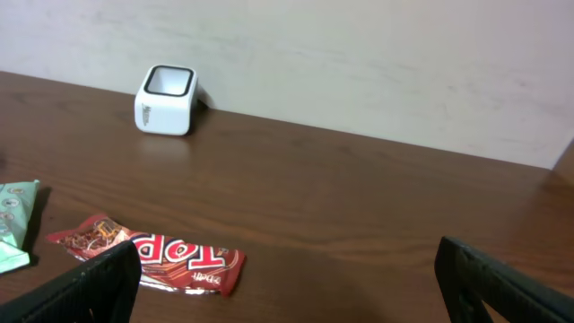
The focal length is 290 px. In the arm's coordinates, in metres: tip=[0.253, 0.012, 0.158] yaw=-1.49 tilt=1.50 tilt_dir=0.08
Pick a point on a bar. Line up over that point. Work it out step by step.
Bar: at (153, 256)
Where the gripper would land: below the picture
Error right in the picture ≈ -0.102 m
Error up in the picture ≈ 0.120 m
Picture right, in the arm's axes = (cos(yaw), sin(yaw)) = (cos(-1.49), sin(-1.49)) = (0.081, -0.997)
Picture up, in the arm's axes = (-sin(yaw), cos(yaw)) = (0.997, 0.081)
Move = error right × picture right + error up × picture up = -0.102 × (0.081, -0.997) + 0.120 × (0.997, 0.081) = (0.111, 0.111) m
New position = tip + move = (0.253, 0.012) + (0.111, 0.111) = (0.364, 0.123) m
Distance to move = √(0.111² + 0.111²) = 0.157 m
Lined up already (within 0.02 m)? 0.157 ≥ 0.02, so no
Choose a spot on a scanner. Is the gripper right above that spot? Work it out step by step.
Scanner: at (166, 99)
Where the gripper would land: below the picture
Error right in the picture ≈ -0.181 m
Error up in the picture ≈ 0.378 m
Picture right, in the arm's axes = (cos(yaw), sin(yaw)) = (cos(-1.49), sin(-1.49)) = (0.081, -0.997)
Picture up, in the arm's axes = (-sin(yaw), cos(yaw)) = (0.997, 0.081)
Move = error right × picture right + error up × picture up = -0.181 × (0.081, -0.997) + 0.378 × (0.997, 0.081) = (0.362, 0.211) m
New position = tip + move = (0.253, 0.012) + (0.362, 0.211) = (0.615, 0.223) m
Distance to move = √(0.362² + 0.211²) = 0.419 m
Lined up (within 0.02 m)? 0.419 ≥ 0.02, so no
